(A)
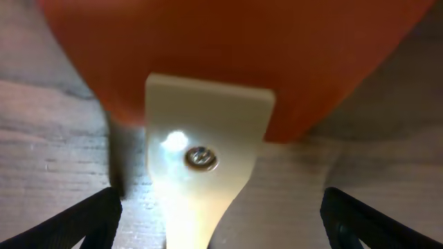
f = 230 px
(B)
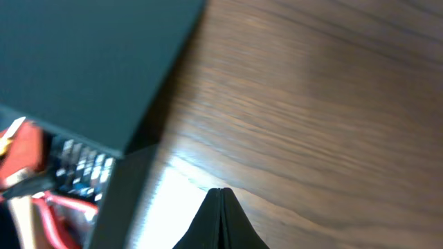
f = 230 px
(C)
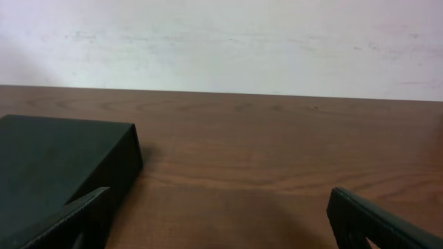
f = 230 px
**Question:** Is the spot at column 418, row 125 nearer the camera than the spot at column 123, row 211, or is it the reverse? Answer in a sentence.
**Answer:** Of the spot at column 418, row 125 and the spot at column 123, row 211, the one in front from the camera's view is the spot at column 123, row 211.

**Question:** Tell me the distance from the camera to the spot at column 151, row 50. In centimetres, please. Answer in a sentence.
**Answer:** The distance between the lens and the spot at column 151, row 50 is 57.2 cm.

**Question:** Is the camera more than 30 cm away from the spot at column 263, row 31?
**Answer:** Yes.

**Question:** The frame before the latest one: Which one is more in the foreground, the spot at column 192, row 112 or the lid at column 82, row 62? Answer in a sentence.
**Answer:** Of the spot at column 192, row 112 and the lid at column 82, row 62, the shallower in depth is the lid at column 82, row 62.

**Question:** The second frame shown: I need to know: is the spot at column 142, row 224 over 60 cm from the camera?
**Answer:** No.

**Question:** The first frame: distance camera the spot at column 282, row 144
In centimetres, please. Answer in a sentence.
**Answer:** Along the camera's viewing axis, the spot at column 282, row 144 is 8.9 cm out.

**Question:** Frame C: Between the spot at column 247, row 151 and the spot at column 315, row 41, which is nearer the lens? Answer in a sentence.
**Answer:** Looking at the spot at column 315, row 41 and the spot at column 247, row 151, what sits nearer the lens is the spot at column 247, row 151.

